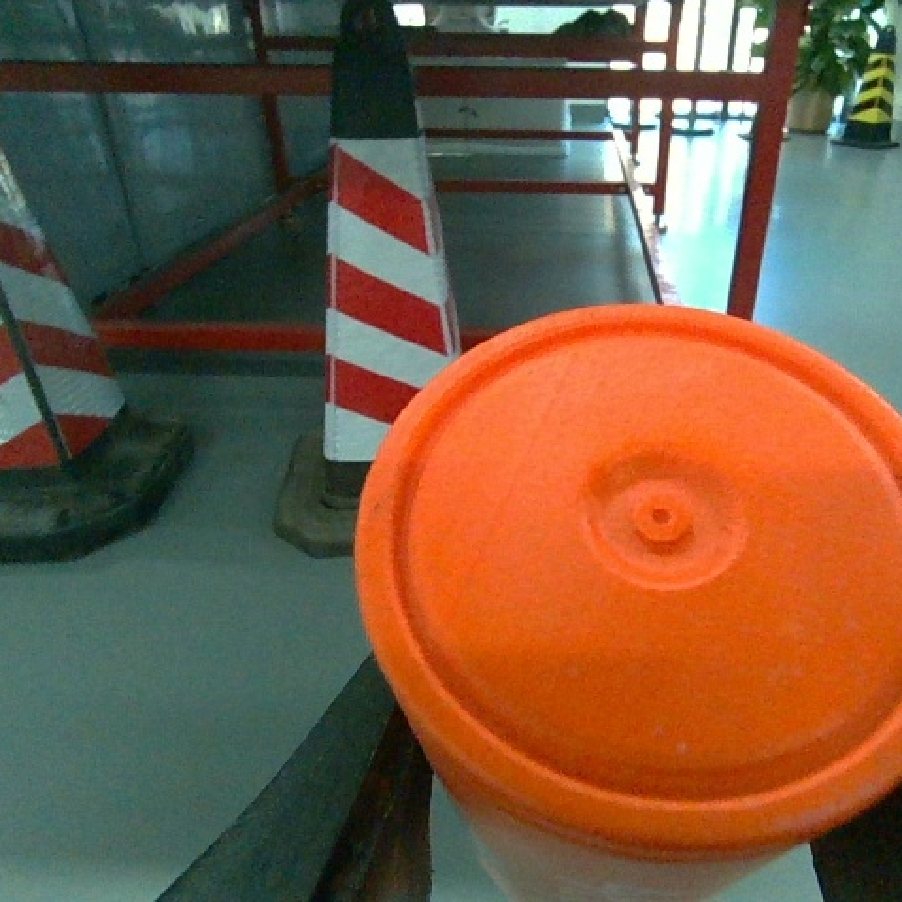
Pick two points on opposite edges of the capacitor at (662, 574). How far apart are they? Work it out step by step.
Actual size ≈ 4.8 cm
Edge pixels: (527, 323), (805, 840)
Size in pixels = √((805 - 527)² + (840 - 323)²) = 587 px
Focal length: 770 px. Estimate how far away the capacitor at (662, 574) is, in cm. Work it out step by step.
Distance = focal length × actual size / size in pixels = 770 × 4.8 / 587 = 6.3 cm
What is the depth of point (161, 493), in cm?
115.4
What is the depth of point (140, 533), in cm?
109.7
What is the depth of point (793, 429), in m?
0.064
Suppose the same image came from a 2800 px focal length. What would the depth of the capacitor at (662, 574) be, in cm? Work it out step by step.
Distance = focal length × actual size / size in pixels = 2800 × 4.8 / 587 = 22.9 cm
